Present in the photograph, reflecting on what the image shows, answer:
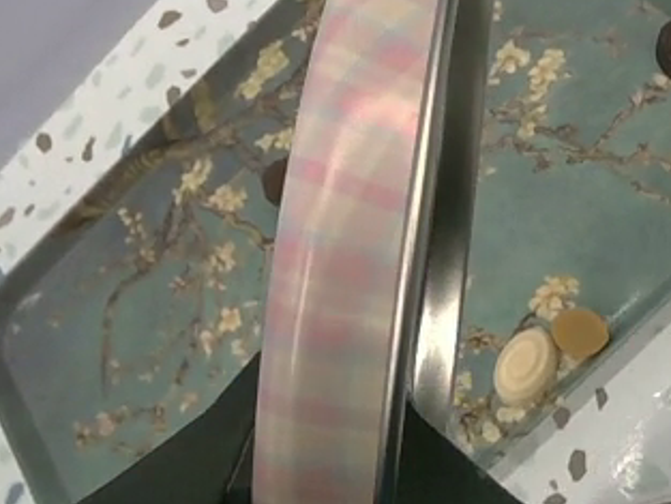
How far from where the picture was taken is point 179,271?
1.673 feet

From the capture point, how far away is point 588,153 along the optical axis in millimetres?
418

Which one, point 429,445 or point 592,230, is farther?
point 592,230

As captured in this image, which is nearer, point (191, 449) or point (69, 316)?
point (191, 449)

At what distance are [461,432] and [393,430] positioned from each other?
0.340m

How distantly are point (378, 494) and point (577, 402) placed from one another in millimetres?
335

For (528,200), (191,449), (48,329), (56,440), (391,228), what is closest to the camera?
(391,228)

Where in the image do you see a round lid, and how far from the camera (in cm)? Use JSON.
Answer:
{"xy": [350, 342], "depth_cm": 7.4}

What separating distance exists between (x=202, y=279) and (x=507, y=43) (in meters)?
0.222

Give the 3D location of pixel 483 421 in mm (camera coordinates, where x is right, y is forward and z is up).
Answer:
(71, 399, -80)

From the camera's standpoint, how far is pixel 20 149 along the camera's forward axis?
62.4 cm

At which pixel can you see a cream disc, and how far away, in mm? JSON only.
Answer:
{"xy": [528, 367], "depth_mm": 383}

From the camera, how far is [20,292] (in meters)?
0.563

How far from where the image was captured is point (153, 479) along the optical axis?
87 millimetres

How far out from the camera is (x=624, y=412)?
1.234 ft

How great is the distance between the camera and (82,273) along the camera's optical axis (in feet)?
1.793

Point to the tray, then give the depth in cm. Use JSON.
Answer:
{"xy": [103, 320], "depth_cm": 52.4}

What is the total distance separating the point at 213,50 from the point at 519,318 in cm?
29.2

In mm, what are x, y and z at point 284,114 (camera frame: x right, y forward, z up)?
(-31, 514, 85)

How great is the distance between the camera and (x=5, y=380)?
542 millimetres
